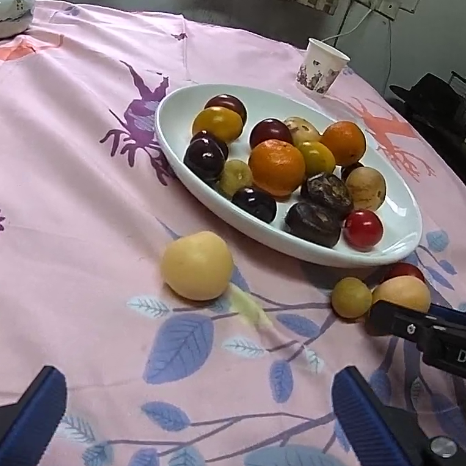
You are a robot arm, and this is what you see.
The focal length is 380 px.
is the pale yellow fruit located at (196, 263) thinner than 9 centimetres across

yes

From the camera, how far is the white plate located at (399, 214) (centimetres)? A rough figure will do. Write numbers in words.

thirty-two centimetres

